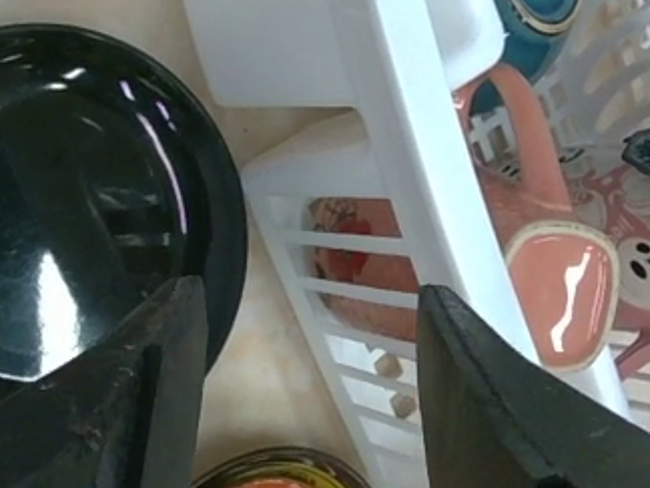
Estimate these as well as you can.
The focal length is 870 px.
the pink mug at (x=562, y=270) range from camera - 27.1 centimeters.
